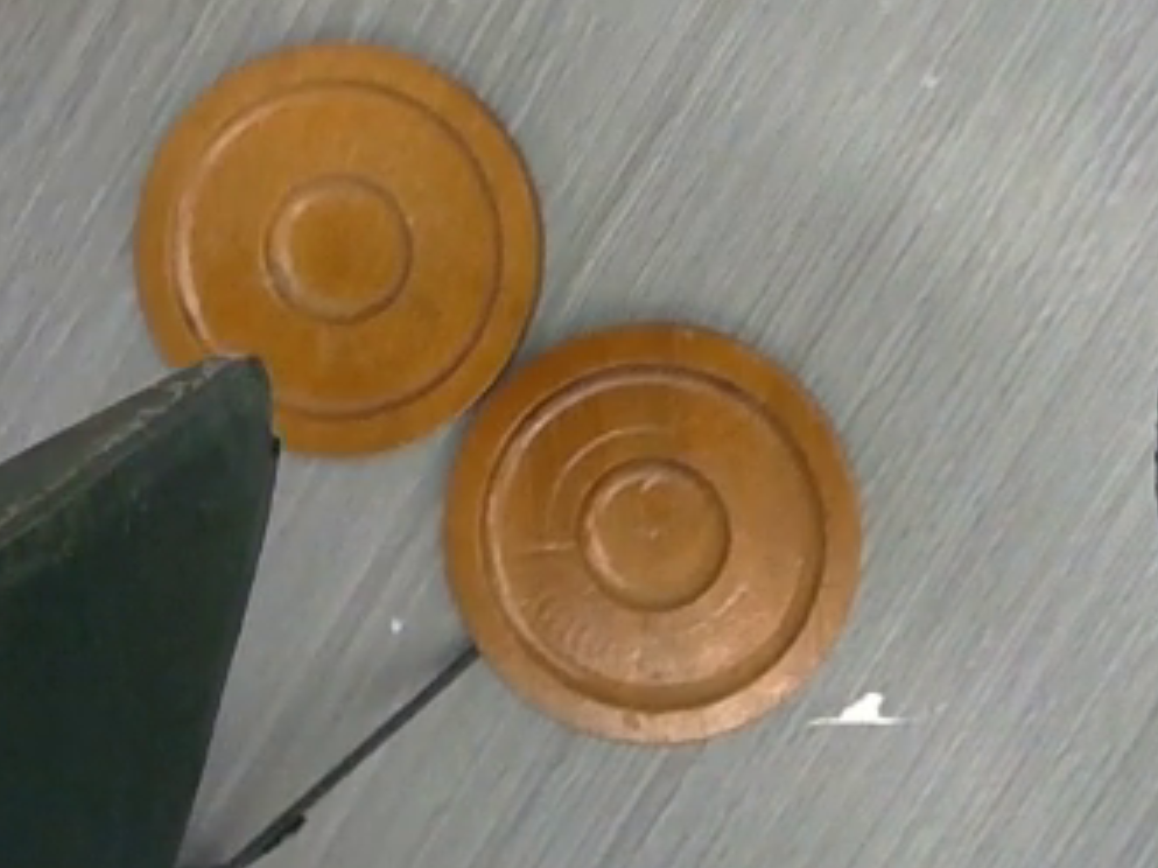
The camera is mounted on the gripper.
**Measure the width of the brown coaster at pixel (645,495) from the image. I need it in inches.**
4.3 in

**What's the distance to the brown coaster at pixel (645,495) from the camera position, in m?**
0.398 m

